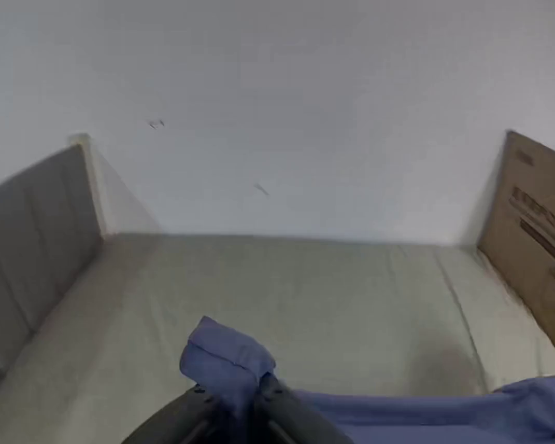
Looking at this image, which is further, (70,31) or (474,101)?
(474,101)

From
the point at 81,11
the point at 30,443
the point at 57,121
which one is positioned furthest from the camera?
the point at 57,121

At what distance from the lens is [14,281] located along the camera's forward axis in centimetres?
47.3

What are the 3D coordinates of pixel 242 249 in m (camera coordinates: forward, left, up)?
(0.937, 0.111, -0.087)

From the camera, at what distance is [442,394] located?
488 mm

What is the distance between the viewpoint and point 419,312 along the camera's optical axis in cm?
71.6

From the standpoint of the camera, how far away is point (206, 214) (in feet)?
3.232

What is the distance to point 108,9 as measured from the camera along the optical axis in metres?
0.650

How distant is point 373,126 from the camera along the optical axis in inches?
34.41

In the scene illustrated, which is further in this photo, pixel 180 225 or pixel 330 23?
pixel 180 225

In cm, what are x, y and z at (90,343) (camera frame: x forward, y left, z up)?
(53.2, 41.5, -27.2)

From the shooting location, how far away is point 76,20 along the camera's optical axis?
0.647m

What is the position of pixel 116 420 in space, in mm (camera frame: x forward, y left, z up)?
(386, 276, -352)

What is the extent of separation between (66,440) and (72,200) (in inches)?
26.22

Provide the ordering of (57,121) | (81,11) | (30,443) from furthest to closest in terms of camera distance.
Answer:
(57,121) > (81,11) > (30,443)

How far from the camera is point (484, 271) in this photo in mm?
914

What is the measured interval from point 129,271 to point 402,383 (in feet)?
2.550

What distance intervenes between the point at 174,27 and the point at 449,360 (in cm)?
112.9

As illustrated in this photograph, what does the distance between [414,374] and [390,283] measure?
31.8 cm

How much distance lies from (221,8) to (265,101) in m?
0.313

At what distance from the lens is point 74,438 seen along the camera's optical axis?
1.086 ft

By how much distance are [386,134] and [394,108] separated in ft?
0.281
